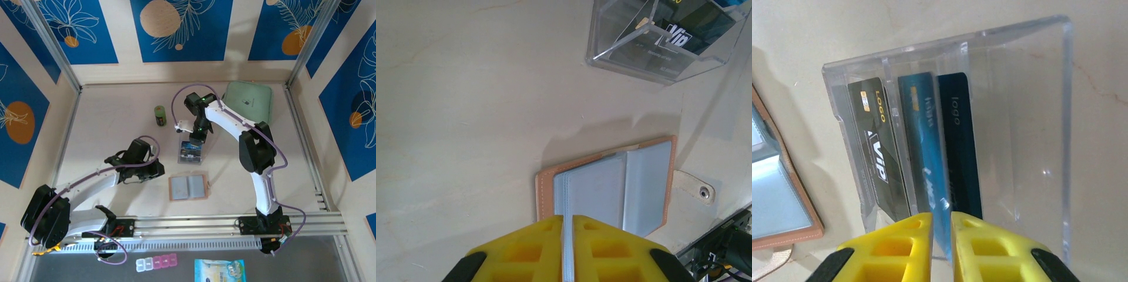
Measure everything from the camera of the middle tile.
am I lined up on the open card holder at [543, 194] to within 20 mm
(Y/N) N.
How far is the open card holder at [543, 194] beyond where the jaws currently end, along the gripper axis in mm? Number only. 54
